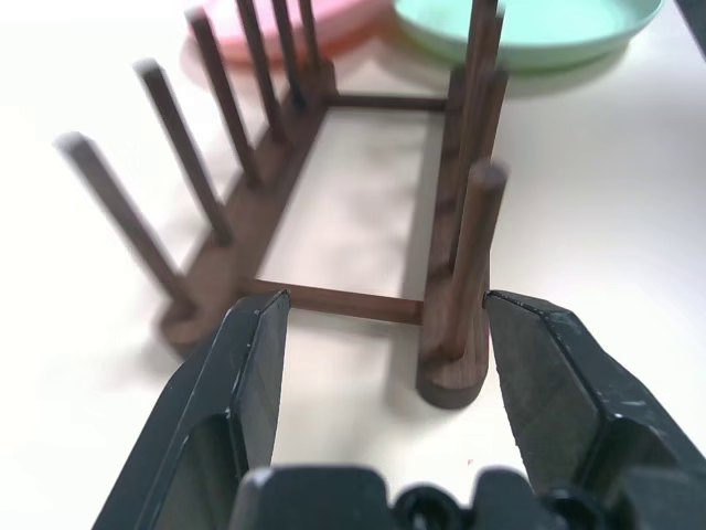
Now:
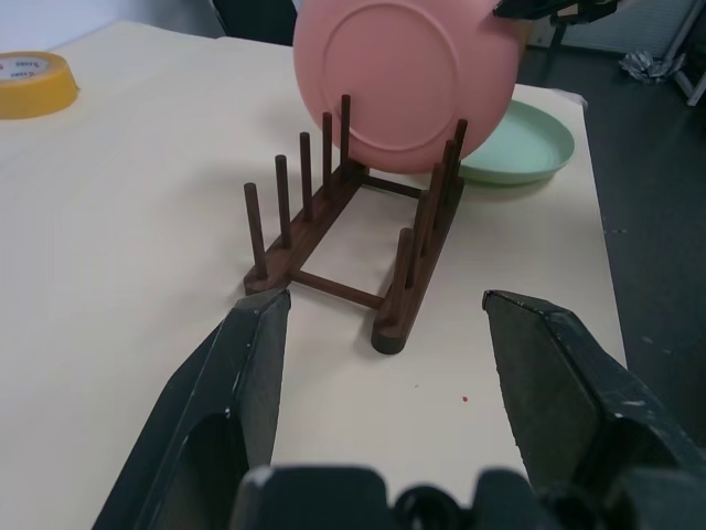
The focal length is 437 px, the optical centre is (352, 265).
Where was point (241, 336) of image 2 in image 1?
on the gripper
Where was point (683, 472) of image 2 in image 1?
on the gripper
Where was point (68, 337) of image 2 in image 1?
out of view
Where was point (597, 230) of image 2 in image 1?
out of view
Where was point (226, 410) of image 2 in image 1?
on the gripper
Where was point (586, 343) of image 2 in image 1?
on the gripper
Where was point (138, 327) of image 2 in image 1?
out of view
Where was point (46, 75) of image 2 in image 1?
out of view
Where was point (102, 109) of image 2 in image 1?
out of view
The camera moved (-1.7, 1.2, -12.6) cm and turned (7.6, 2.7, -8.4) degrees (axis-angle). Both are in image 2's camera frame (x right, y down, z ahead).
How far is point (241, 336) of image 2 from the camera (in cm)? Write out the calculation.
In image 1: it moves with the camera, so can't triangulate
Estimated depth ≈ 7.3 cm
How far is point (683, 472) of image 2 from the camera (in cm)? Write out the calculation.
In image 1: it moves with the camera, so can't triangulate
Estimated depth ≈ 6.2 cm
